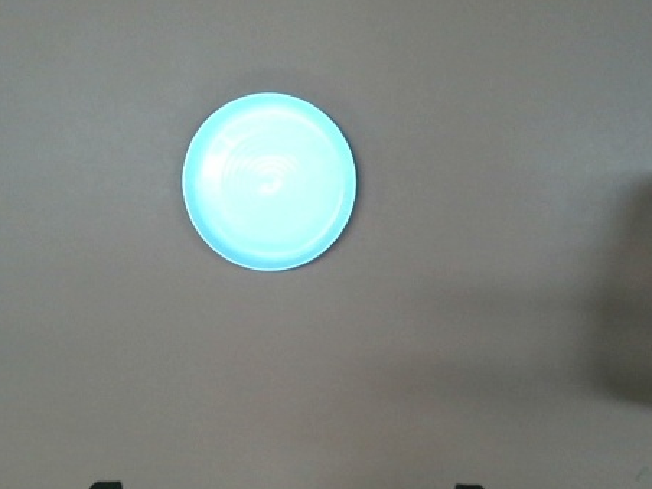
Quick one: depth of the light blue plate at column 270, row 181 in inches?

Somewhere near 23.5 inches.

Give me the width of the light blue plate at column 270, row 181, please. In inches, please.

About 7.3 inches.

